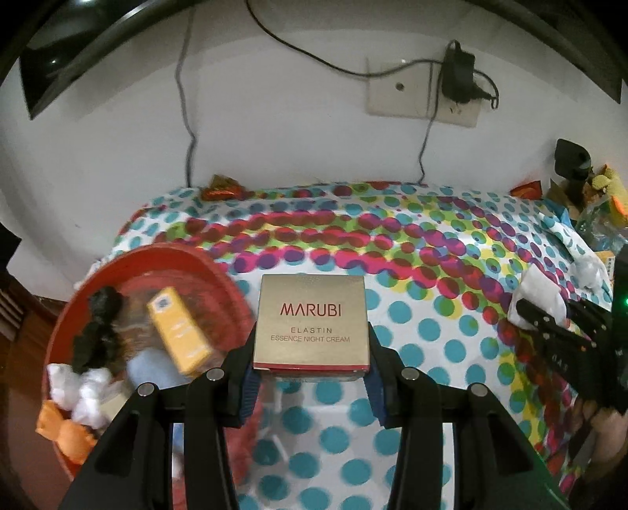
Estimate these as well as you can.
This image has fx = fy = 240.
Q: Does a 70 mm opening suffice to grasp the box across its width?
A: Yes
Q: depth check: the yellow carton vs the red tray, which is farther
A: It's the red tray.
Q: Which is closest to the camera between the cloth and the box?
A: The box is closer to the camera.
